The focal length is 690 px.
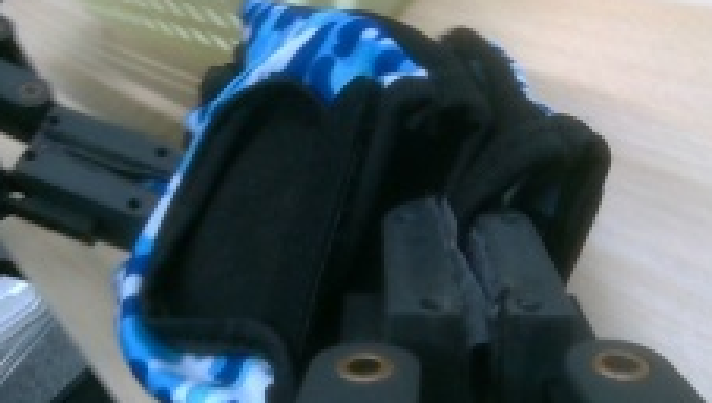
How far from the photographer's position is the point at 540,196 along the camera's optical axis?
0.326 feet

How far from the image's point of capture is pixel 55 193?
0.554 feet

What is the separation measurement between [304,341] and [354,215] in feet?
0.061

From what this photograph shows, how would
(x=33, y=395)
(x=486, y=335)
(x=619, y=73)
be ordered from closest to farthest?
(x=486, y=335), (x=619, y=73), (x=33, y=395)

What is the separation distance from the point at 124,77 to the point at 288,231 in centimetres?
25.8

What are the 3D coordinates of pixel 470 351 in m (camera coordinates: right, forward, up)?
(0.013, 0.078, -0.017)

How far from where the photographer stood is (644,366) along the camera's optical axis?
0.219 ft

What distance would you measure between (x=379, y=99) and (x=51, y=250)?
0.218 meters

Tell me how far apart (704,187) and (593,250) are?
0.030 meters

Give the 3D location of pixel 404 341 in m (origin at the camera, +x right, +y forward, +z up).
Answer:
(0.005, 0.074, -0.015)

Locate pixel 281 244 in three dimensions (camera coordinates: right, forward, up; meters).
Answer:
(-0.011, 0.100, -0.006)

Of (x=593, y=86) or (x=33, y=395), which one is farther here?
(x=33, y=395)

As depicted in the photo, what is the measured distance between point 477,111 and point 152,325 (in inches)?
2.41

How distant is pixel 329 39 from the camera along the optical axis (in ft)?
0.394

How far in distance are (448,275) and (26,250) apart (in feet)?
0.821

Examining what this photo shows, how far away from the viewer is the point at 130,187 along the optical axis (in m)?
0.171

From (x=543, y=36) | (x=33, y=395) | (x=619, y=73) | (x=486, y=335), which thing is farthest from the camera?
(x=33, y=395)

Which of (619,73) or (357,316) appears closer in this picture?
(357,316)

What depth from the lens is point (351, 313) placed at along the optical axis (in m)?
0.088

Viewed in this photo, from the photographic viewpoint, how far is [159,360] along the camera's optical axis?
108mm

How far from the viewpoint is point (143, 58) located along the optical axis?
33.3 centimetres

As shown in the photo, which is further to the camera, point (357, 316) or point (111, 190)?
point (111, 190)

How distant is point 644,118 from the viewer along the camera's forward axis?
17.8 centimetres
